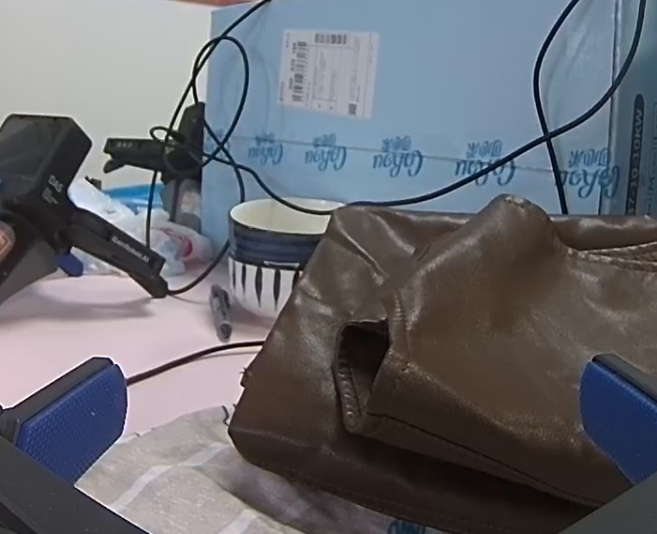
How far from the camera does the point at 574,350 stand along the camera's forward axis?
258 millimetres

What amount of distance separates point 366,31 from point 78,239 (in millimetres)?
293

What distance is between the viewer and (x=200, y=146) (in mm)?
760

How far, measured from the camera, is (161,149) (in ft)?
2.663

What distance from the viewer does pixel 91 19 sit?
2018mm

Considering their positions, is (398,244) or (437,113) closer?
(398,244)

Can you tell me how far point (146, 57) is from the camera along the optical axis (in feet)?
7.227

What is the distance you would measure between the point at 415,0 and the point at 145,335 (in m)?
0.331

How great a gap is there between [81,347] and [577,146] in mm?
360

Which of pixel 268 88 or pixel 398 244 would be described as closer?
pixel 398 244

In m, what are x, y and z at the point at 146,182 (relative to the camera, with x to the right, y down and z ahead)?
(-0.253, -0.114, 0.944)

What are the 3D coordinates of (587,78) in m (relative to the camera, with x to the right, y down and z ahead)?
(0.167, -0.120, 0.418)

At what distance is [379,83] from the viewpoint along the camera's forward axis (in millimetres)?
563

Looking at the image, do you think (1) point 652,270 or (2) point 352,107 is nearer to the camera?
(1) point 652,270

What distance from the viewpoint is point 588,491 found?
0.693 feet

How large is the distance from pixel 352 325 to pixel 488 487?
83mm

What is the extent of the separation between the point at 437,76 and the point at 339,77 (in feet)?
0.360

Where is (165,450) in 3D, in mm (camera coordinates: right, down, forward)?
(-70, 79, 288)

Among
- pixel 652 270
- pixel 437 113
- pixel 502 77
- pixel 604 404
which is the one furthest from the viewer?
pixel 437 113

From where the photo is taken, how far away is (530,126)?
45.7 centimetres

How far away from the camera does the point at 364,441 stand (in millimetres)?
248

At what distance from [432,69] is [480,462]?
14.69 inches

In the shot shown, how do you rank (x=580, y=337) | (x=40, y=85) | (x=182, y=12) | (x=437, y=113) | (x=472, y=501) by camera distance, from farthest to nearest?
(x=182, y=12)
(x=40, y=85)
(x=437, y=113)
(x=580, y=337)
(x=472, y=501)
